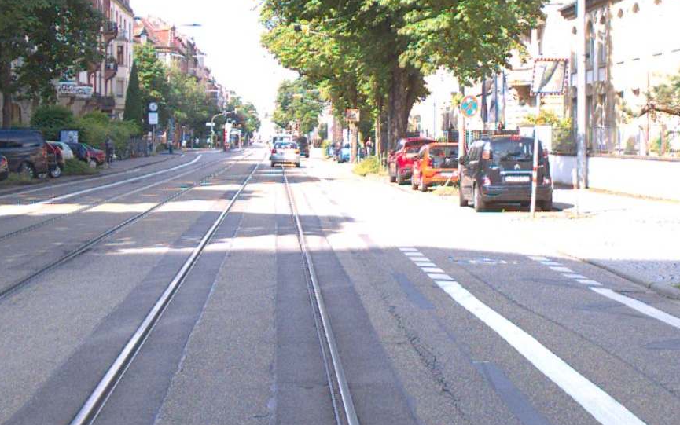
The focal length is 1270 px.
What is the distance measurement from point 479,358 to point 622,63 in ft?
161

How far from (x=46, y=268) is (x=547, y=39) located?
65460mm

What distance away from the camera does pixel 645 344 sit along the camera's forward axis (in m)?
9.91

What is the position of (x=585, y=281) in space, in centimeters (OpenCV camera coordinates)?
(286, 76, 1498)

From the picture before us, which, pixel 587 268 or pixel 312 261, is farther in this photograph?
pixel 587 268

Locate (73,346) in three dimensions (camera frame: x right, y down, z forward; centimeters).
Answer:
(-193, 93, 922)

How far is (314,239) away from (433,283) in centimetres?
554

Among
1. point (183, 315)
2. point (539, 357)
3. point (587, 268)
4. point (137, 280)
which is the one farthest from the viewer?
point (587, 268)

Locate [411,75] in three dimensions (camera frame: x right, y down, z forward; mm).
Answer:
(3129, -5718, 55465)

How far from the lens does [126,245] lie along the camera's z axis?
1768 cm

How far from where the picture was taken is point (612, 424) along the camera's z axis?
7.02 metres

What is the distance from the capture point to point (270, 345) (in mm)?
9416

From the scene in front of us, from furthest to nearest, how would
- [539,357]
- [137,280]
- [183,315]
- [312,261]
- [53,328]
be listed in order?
[312,261] > [137,280] > [183,315] > [53,328] > [539,357]

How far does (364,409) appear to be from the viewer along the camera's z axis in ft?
23.9

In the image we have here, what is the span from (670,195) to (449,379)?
23.1 m

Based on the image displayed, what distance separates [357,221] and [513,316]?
40.0 feet

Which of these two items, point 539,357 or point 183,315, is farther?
point 183,315

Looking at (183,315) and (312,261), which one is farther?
(312,261)

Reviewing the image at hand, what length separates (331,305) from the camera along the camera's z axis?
11764 mm

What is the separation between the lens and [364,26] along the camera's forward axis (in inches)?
2247

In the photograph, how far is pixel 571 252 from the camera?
19040 millimetres

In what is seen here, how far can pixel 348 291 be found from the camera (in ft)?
41.9

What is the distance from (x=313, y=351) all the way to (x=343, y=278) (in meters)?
4.78
